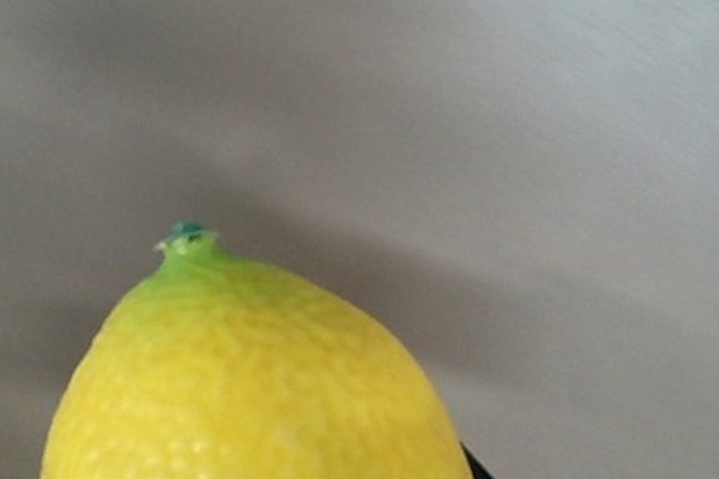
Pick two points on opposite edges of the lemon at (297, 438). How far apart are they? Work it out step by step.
True size ≈ 5.9 cm
Edge pixels: (48, 438), (457, 438)
Apparent size = 457 − 48 = 409 px
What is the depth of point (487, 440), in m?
0.217
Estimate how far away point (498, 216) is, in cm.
20.4
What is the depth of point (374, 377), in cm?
11.1
